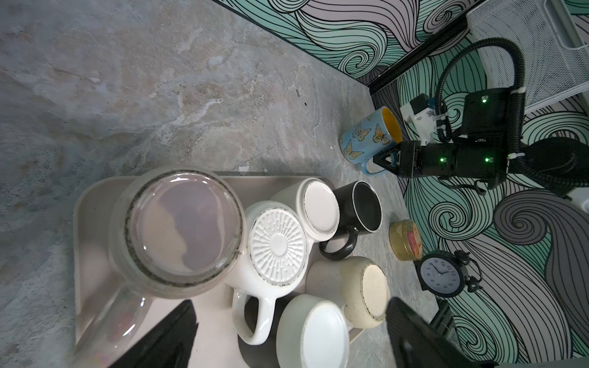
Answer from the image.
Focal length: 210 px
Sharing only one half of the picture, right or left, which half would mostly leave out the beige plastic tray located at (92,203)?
right
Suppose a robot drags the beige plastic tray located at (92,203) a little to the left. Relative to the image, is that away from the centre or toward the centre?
away from the centre
